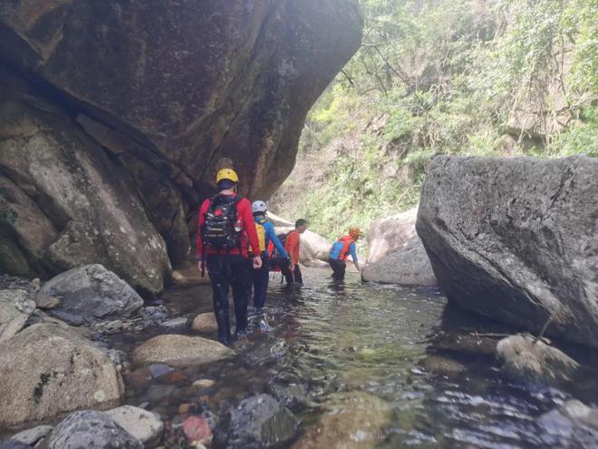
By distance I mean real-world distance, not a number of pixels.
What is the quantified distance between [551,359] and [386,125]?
1983 cm

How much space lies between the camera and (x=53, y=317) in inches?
227

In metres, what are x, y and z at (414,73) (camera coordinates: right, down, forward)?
(6.50, -8.51, 22.72)

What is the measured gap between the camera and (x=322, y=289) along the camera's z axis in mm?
10289

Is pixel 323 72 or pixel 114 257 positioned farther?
pixel 323 72

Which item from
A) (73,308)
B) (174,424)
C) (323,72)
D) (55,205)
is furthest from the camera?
(323,72)

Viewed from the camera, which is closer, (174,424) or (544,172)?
(174,424)

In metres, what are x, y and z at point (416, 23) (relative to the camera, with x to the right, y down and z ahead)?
(5.07, -8.70, 17.47)

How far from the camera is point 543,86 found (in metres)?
14.9

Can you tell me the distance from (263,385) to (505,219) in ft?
12.6

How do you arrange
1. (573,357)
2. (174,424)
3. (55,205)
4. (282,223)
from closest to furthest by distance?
1. (174,424)
2. (573,357)
3. (55,205)
4. (282,223)

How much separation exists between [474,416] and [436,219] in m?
3.68

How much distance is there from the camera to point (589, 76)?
10.5 m

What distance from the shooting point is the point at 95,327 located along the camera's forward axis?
19.3 feet

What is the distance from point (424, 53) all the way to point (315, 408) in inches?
894

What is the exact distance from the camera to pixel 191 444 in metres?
3.17

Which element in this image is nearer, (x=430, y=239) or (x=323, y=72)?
(x=430, y=239)

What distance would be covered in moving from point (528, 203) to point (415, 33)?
13.5 m

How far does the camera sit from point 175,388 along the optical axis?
4102 millimetres

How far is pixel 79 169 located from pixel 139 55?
7.95 feet

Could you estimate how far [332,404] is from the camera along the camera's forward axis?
381 centimetres

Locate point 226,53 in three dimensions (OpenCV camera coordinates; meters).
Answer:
(-1.44, -3.37, 7.99)

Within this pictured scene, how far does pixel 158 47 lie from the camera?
295 inches
